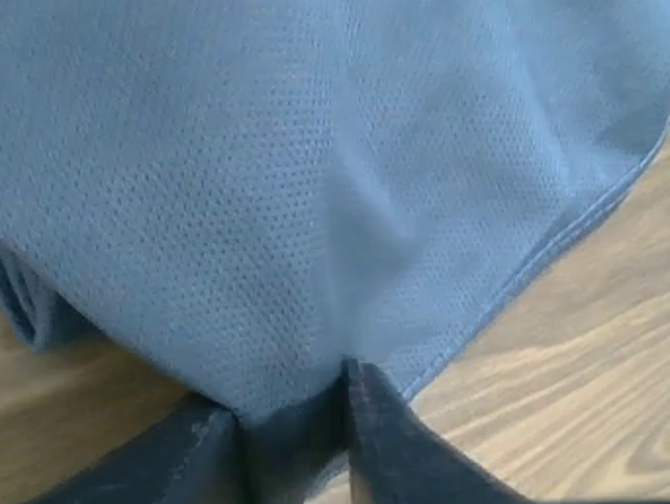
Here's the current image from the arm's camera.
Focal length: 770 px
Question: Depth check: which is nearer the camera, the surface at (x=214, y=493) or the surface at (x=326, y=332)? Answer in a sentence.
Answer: Looking at the surface at (x=214, y=493) and the surface at (x=326, y=332), what sits nearer the lens is the surface at (x=214, y=493).

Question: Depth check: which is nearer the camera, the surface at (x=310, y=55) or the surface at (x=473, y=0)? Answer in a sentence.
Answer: Looking at the surface at (x=310, y=55) and the surface at (x=473, y=0), what sits nearer the lens is the surface at (x=310, y=55).

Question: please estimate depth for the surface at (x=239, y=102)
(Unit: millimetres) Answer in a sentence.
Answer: The range from the camera to the surface at (x=239, y=102) is 121 mm.

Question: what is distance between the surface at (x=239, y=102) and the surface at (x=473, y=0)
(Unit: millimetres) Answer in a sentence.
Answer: The distance of the surface at (x=239, y=102) from the surface at (x=473, y=0) is about 60 mm.

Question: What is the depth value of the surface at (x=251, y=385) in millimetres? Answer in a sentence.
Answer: The range from the camera to the surface at (x=251, y=385) is 127 mm.

